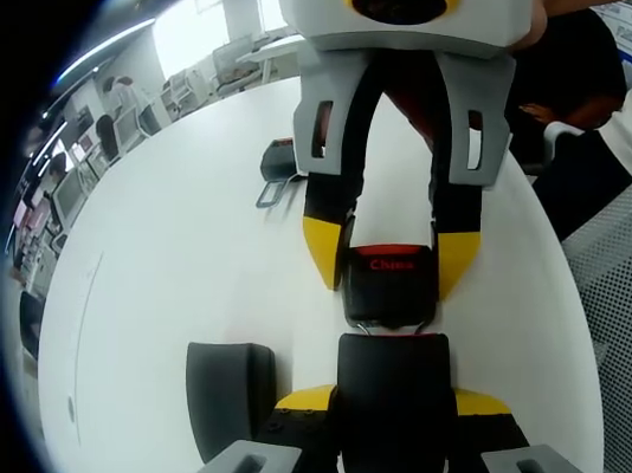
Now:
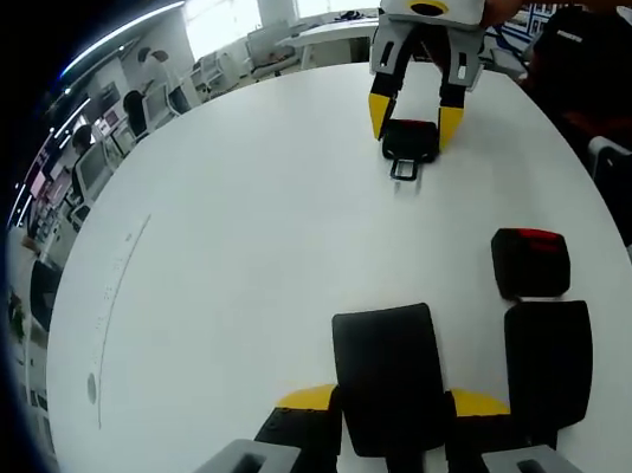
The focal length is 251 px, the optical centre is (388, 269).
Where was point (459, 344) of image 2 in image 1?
[291, 378]
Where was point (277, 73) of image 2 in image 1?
[241, 89]
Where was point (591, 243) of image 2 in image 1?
[494, 249]
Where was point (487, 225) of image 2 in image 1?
hidden
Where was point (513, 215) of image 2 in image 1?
[380, 230]
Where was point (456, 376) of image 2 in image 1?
hidden
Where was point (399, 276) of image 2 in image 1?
[247, 308]
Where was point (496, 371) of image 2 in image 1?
hidden
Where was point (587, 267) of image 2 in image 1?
[481, 283]
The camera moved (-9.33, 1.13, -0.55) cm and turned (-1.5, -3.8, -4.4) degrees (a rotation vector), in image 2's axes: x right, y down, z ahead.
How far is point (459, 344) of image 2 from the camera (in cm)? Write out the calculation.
In image 1: (291, 378)
Lens distortion: too large to triangulate
Depth ≈ 13.8 cm
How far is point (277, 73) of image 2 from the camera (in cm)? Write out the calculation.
In image 1: (241, 89)
Lens distortion: too large to triangulate
Depth ≈ 143.6 cm
